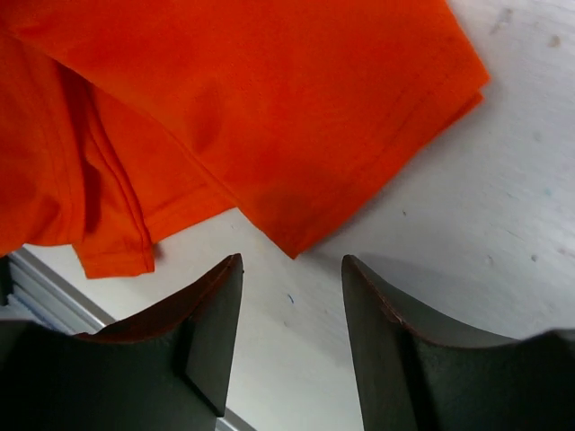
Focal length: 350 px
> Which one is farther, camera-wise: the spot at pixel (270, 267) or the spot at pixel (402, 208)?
spot at pixel (270, 267)
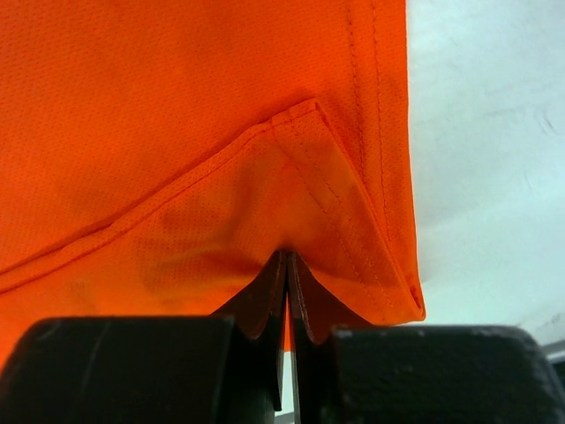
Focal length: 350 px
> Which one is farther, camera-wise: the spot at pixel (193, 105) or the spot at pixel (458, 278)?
spot at pixel (458, 278)
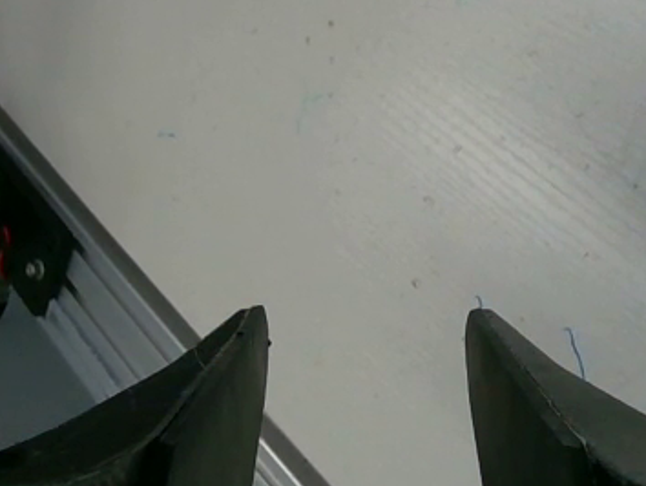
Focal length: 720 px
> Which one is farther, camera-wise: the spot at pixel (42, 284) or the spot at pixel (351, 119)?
spot at pixel (42, 284)
